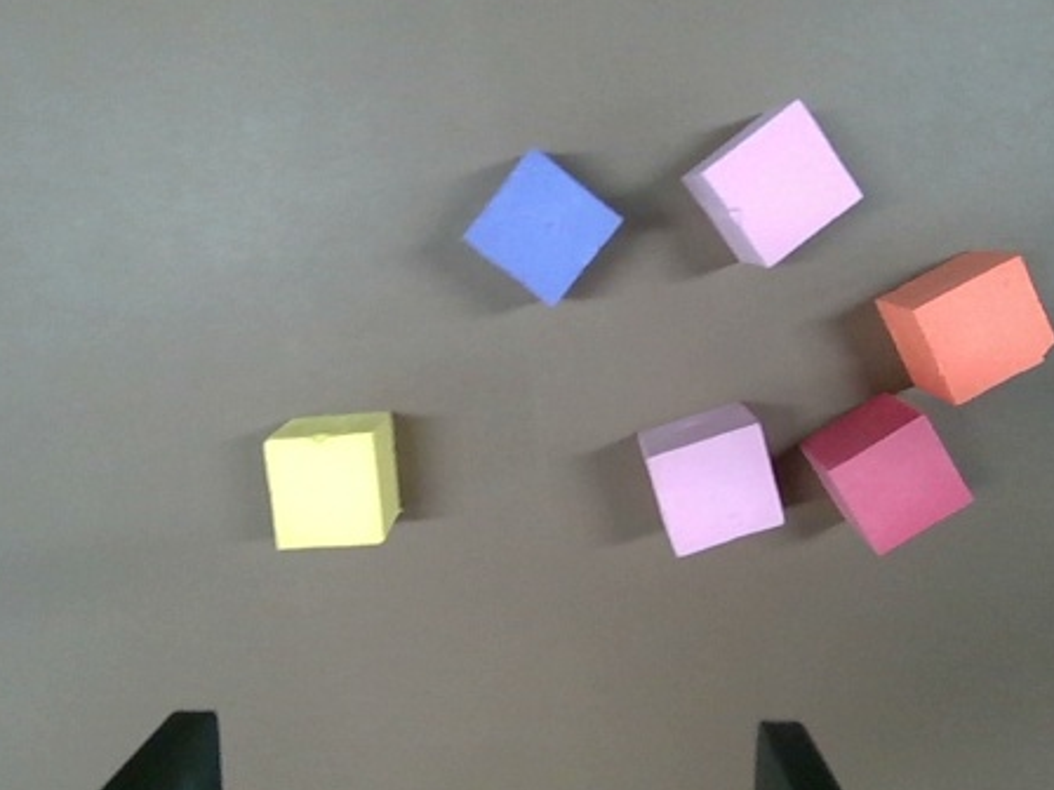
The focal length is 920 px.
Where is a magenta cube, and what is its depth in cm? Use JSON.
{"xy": [881, 459], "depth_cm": 49.4}
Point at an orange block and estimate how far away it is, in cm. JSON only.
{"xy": [970, 325], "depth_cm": 47.8}
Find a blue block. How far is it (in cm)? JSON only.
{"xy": [542, 226], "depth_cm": 46.4}
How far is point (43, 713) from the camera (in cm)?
58.7
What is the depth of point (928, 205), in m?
0.522
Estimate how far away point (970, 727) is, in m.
0.594
